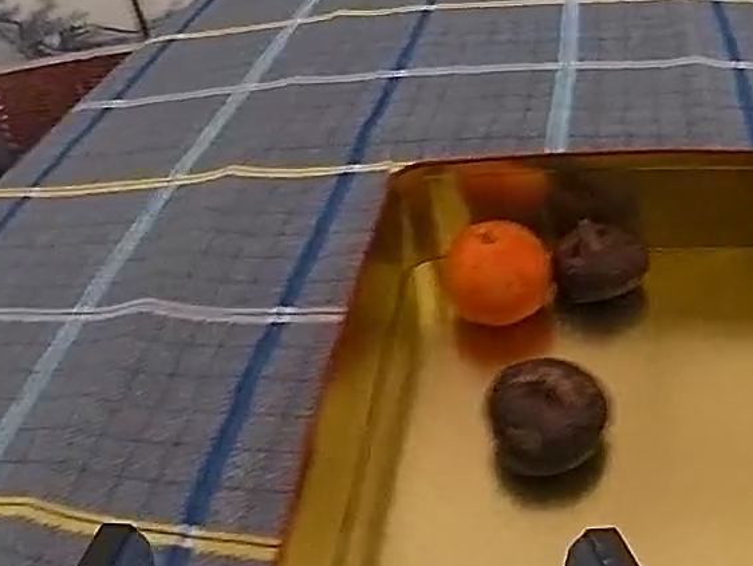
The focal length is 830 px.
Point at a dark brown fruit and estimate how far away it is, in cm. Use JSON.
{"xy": [548, 412], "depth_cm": 24.5}
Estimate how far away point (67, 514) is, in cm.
28.3
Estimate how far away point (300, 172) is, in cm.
42.5
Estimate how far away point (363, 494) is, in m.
0.262
